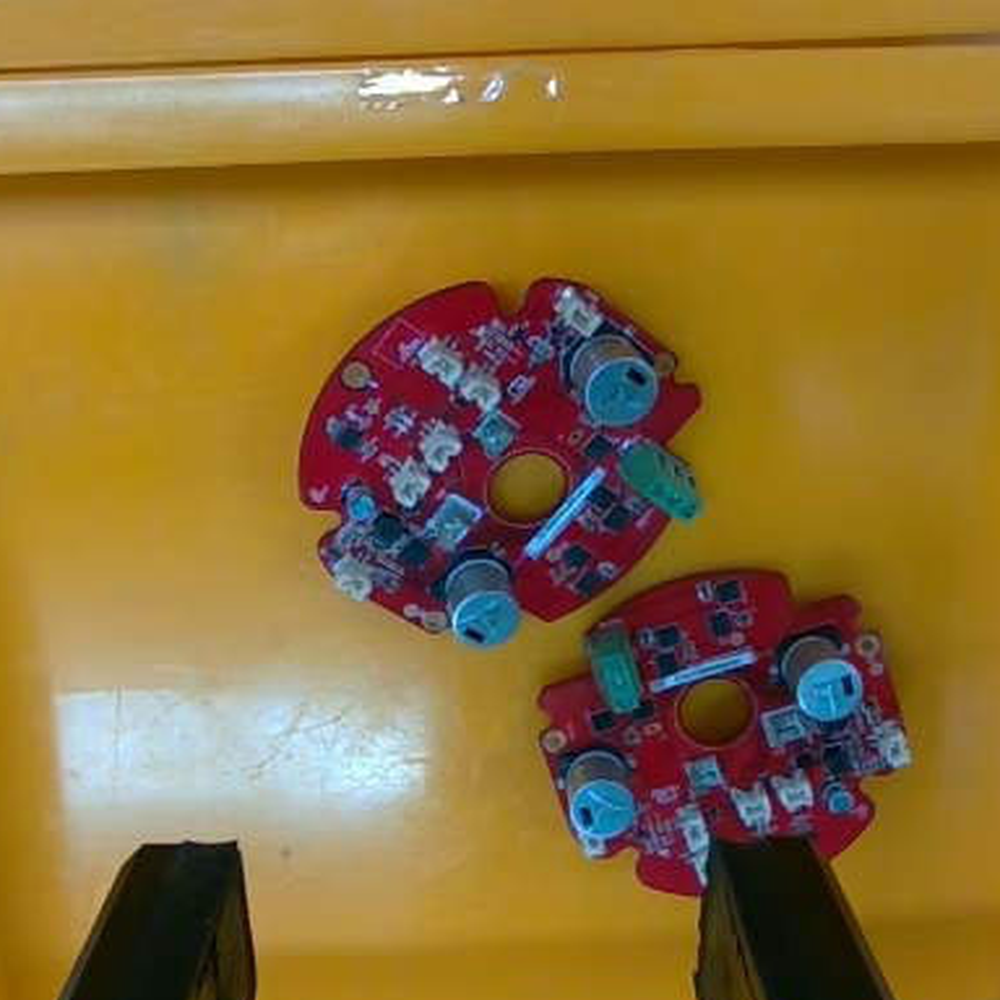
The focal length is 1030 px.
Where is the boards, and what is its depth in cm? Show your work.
Pixel: (511, 454)
Opposite edges: (340, 588), (643, 328)
Apparent size = √((643 - 340)² + (588 - 328)²) = 399 px
True size ≈ 9.2 cm
Distance from the camera = focal length × true size / apparent size = 1030 × 9.2 / 399 = 23.7 cm
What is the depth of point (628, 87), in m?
0.160
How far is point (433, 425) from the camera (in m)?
0.230
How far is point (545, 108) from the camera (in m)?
0.160
